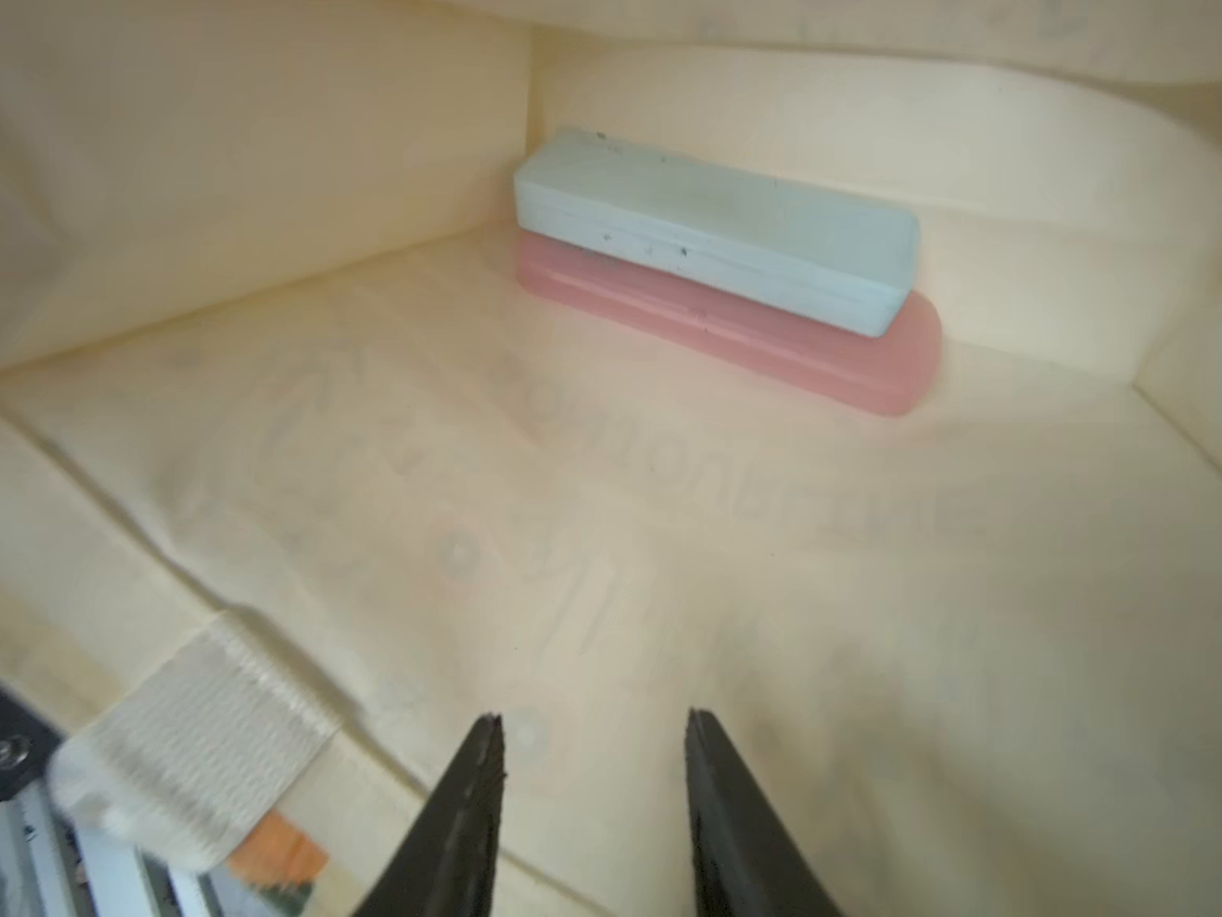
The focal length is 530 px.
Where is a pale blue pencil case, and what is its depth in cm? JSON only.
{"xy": [815, 251], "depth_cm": 21.8}
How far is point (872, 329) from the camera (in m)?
0.216
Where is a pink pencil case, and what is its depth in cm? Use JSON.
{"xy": [677, 311], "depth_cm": 24.7}
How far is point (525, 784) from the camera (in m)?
0.148
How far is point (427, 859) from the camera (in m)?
0.064
